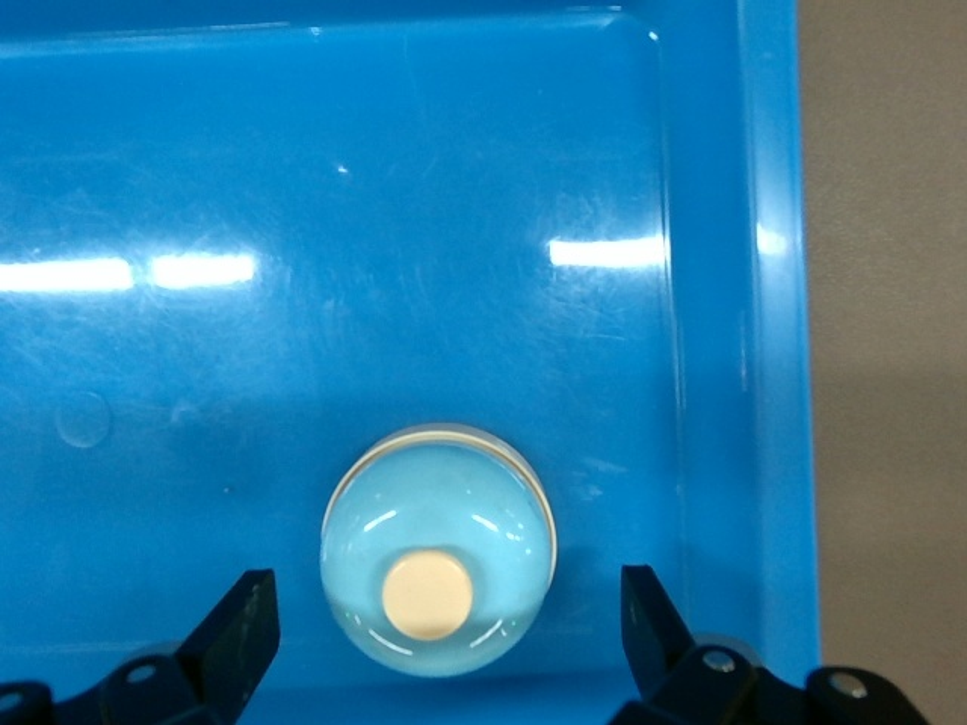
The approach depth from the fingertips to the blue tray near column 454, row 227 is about 1.3 cm.
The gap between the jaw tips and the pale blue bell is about 3.8 cm.
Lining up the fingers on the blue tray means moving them 0.2 cm right and 9.8 cm up.
